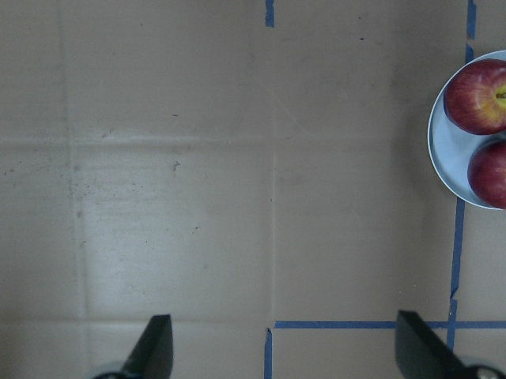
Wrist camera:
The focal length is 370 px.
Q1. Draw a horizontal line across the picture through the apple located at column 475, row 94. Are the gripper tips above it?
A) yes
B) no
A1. B) no

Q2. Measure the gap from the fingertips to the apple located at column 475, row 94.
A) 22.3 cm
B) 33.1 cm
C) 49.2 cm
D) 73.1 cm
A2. B) 33.1 cm

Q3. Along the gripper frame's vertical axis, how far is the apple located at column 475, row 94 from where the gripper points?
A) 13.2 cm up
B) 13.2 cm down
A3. A) 13.2 cm up

